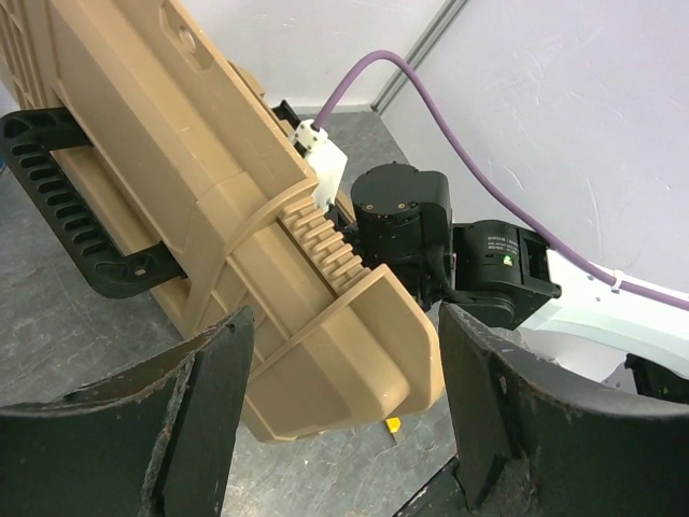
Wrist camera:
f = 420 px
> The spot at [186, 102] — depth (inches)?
Approx. 8.6 in.
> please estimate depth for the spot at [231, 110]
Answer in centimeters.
Approx. 21.0 cm.
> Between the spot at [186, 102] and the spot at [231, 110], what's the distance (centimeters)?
Approx. 2.9 cm.
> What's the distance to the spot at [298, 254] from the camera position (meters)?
Approx. 0.206 m.
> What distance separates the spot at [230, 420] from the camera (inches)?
Approx. 4.7 in.
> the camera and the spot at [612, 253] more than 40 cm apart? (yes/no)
Yes.
